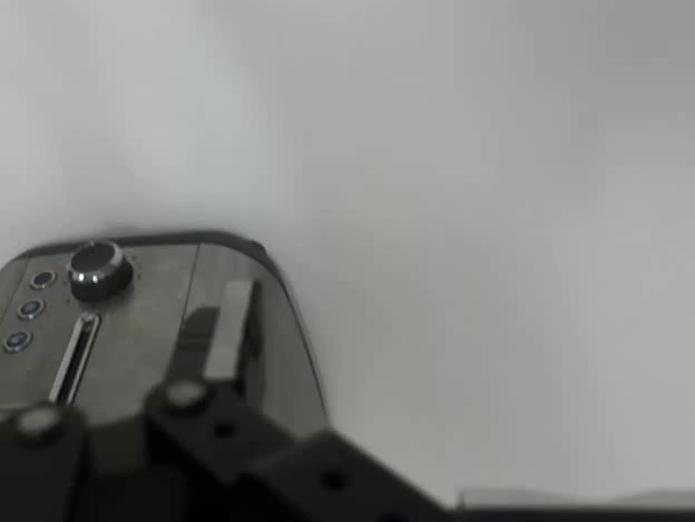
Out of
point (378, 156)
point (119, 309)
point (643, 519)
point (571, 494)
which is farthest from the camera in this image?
point (571, 494)

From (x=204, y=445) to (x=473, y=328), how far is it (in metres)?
0.311

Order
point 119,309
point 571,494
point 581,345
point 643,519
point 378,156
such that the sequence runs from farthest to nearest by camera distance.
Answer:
point 571,494
point 581,345
point 378,156
point 119,309
point 643,519

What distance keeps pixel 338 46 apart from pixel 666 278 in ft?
0.613

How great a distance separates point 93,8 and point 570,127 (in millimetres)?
204

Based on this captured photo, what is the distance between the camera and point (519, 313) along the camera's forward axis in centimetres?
39.9

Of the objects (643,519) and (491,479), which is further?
(491,479)

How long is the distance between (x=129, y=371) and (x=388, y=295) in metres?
0.138

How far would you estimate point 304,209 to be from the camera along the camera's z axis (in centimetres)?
37.4

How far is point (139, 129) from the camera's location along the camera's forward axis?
35.7cm

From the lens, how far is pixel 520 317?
0.400 meters

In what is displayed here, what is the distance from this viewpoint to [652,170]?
352 millimetres

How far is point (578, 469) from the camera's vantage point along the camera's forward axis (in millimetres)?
455

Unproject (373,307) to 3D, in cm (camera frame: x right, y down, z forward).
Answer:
(1.3, 2.2, 40.3)

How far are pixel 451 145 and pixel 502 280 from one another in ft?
0.247

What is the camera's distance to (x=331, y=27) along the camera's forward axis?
1.069ft

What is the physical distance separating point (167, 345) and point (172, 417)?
209 mm

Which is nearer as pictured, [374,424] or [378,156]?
[378,156]

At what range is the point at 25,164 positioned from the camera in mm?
370

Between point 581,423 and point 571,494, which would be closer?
point 581,423

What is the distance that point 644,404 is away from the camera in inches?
16.80

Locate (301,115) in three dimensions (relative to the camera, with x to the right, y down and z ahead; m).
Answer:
(-0.020, -0.063, 0.348)

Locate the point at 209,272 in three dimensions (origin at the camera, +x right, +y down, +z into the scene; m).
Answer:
(-0.058, 0.005, 0.346)
